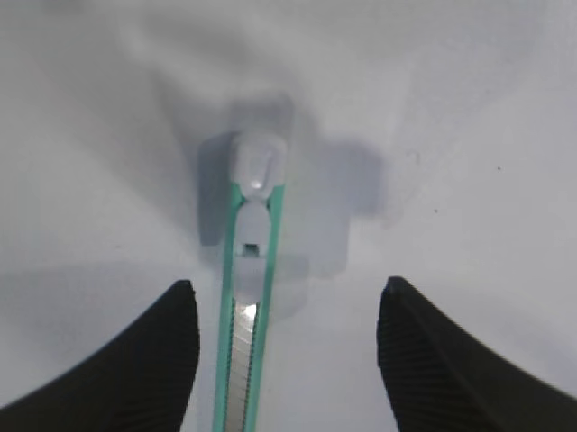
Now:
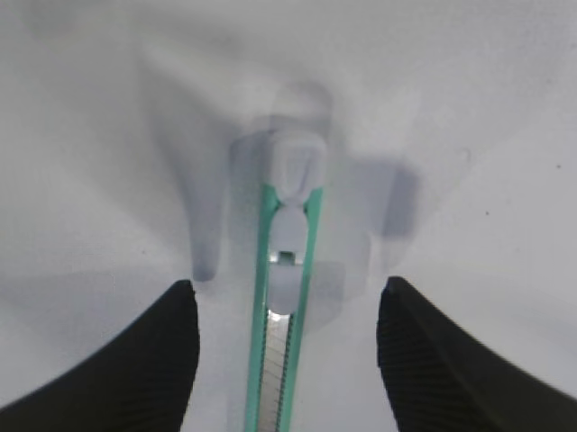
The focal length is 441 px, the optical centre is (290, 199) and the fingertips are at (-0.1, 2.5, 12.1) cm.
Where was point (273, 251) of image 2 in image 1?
[239, 244]
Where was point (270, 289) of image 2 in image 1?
[236, 280]
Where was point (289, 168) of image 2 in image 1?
[252, 167]
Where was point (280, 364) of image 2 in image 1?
[247, 353]
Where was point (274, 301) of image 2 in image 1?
[240, 291]
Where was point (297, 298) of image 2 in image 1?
[262, 288]
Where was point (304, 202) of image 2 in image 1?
[266, 198]
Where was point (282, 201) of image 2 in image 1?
[246, 197]
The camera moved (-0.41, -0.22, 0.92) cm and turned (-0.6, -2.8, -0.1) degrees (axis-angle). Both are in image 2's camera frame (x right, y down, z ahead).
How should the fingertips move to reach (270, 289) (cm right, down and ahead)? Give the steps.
In image 1: (236, 280)
Lens distortion: small
With the camera's turn undone = (236, 280) rotated by (0.6, 2.8, 0.1) degrees = (258, 275)
Shift in y = 275 − 289 = -14 px
Pixels from centre = 275 − 199 = 76 px
Depth = (focal length × move down − pixels from centre × move ahead) ÷ shift = (441 × (-0.22) − 76 × 0.92) ÷ (-14) = (-97.02 − 69.92) ÷ (-14) = -166.94 ÷ (-14) = 11.9 cm
Right of the camera = (x − centre x) × depth ÷ focal length = (270 − 290) × 11.9 ÷ 441 = -0.5 cm
Down from the camera = (y − centre y) × depth ÷ focal length = (289 − 199) × 11.9 ÷ 441 = 2.4 cm
Offset = (right, down, depth) − fingertips = (-0.5, 2.4, 11.9) − (-0.1, 2.5, 12.1) = (-0.4, -0.1, -0.2) cm
Would the fingertips close on that exact spot? yes
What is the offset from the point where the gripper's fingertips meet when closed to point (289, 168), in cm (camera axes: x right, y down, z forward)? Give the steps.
In image 1: (252, 167)
Lens distortion: small
With the camera's turn undone = (252, 167) rotated by (0.6, 2.8, 0.1) degrees = (274, 162)
Shift in x = 274 − 289 = -15 px
Pixels from centre = 274 − 290 = -16 px
Depth = (focal length × move right − pixels from centre × move ahead) ÷ shift = (441 × (-0.41) − (-16) × 0.92) ÷ (-15) = (-180.81 − (-14.72)) ÷ (-15) = -166.09 ÷ (-15) = 11.1 cm
Right of the camera = (x − centre x) × depth ÷ focal length = (289 − 290) × 11.1 ÷ 441 = 0.0 cm
Down from the camera = (y − centre y) × depth ÷ focal length = (168 − 199) × 11.1 ÷ 441 = -0.8 cm
Offset = (right, down, depth) − fingertips = (0.0, -0.8, 11.1) − (-0.1, 2.5, 12.1) = (0.1, -3.3, -1.0) cm
Would the fingertips close on that exact spot? no
